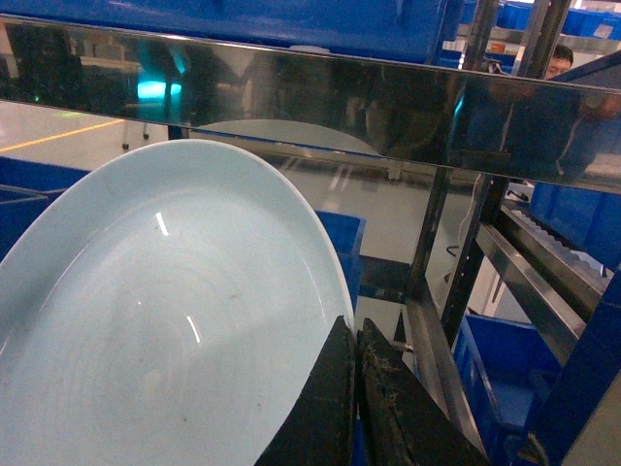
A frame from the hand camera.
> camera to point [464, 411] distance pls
Approximately 54.3 centimeters.
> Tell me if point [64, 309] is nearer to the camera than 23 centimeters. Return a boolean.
true
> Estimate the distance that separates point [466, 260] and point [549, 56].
Best guess: 45.7 centimeters.
